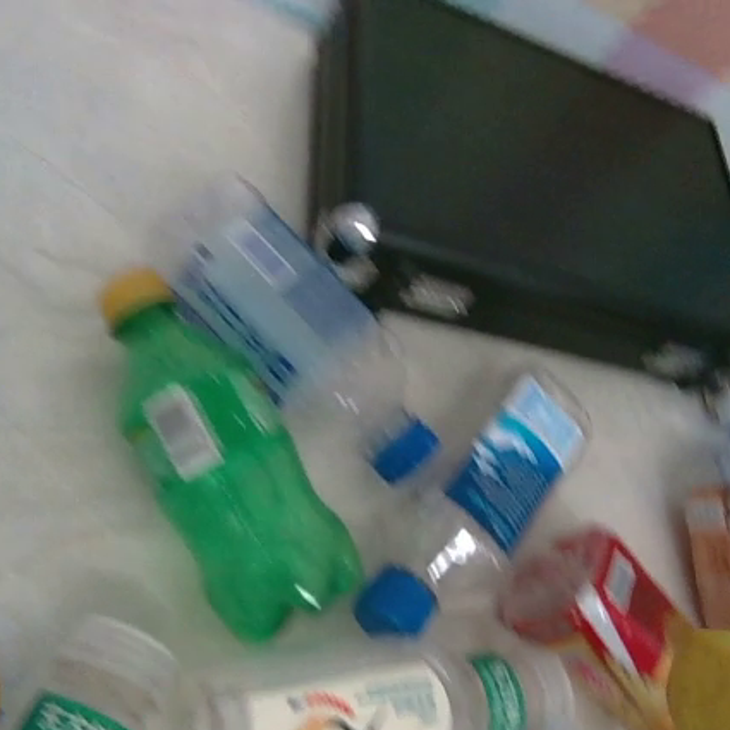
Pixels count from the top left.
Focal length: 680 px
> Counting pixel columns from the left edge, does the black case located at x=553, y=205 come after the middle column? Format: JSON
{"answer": "yes"}
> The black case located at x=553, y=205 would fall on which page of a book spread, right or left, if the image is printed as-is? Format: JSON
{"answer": "right"}
